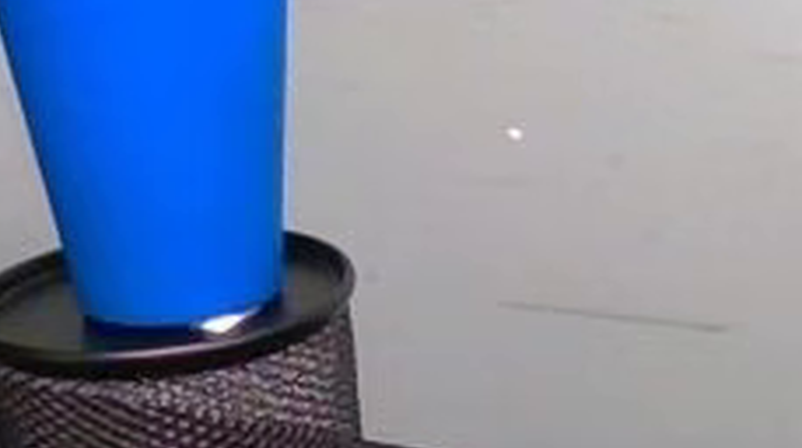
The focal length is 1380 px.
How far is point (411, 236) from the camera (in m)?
0.739
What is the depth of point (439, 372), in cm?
76.7
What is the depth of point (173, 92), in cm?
26.0
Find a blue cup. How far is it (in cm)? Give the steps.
Location: (138, 5)
Opposite edges: (26, 118), (281, 104)
Span in the image = √((281 − 26)² + (118 − 104)²) = 255 px
Real span ≈ 5.0 cm
Depth = focal length × real span / span in the image = 1380 × 5.0 / 255 = 27.1 cm
